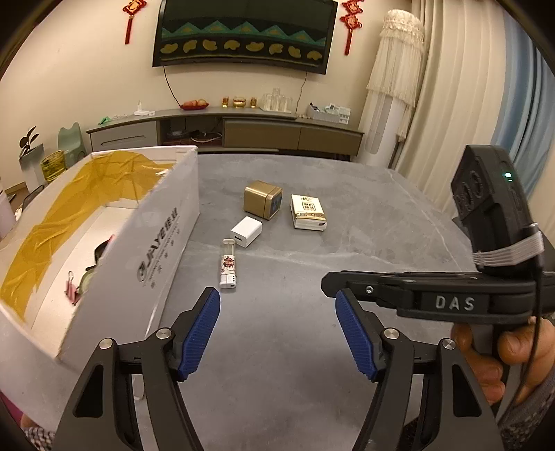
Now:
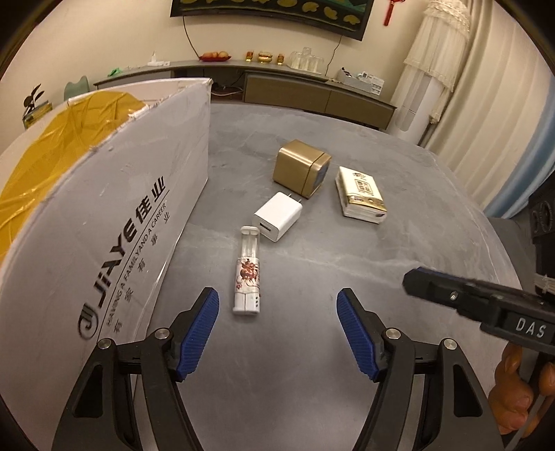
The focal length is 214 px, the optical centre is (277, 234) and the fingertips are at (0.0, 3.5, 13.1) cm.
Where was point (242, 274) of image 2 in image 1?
[224, 264]
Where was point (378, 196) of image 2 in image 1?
[320, 211]
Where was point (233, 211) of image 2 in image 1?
[219, 232]
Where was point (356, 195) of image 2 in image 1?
[301, 212]
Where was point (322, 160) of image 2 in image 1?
[274, 192]
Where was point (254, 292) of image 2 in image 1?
[232, 273]
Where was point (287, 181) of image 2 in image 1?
[253, 210]
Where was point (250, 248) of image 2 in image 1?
[229, 252]
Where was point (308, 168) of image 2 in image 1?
[265, 199]
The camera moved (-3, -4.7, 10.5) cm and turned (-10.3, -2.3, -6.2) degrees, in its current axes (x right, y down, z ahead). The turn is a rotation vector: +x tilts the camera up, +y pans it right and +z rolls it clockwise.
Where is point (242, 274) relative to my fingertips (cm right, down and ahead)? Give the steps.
Match in image 1: (224, 264)
Lens distortion: small
Corrected for the turn = (224, 264) rotated by (10.3, 2.3, 6.2) degrees = (233, 220)
Shift in y = 220 - 274 = -54 px
Pixels from centre = 220 - 234 = -14 px
Depth = (focal length × move down - pixels from centre × move ahead) / shift = (214 × (-4.7) - (-14) × 10.5) / (-54) = (-1005.8 - (-147)) / (-54) = -858.8 / (-54) = 15.9 cm
Right of the camera = (x - centre x) × depth / focal length = (242 - 277) × 15.9 / 214 = -2.6 cm
Down from the camera = (y - centre y) × depth / focal length = (274 - 234) × 15.9 / 214 = 3.0 cm
Offset = (right, down, depth) - fingertips = (-2.6, 3.0, 15.9) - (0.0, 3.5, 13.1) = (-2.6, -0.5, 2.8) cm
Would the fingertips close on that exact spot? no
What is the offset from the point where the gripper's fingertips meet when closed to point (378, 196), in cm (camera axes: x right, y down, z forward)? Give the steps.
Match in image 1: (320, 211)
Lens distortion: too large to triangulate
Depth ≈ 24.5 cm
Right of the camera ≈ 12.9 cm
Down from the camera ≈ -4.8 cm
Offset = (right, down, depth) - fingertips = (12.9, -4.8, 24.5) - (0.0, 3.5, 13.1) = (12.9, -8.3, 11.4) cm
Would the fingertips close on that exact spot? no
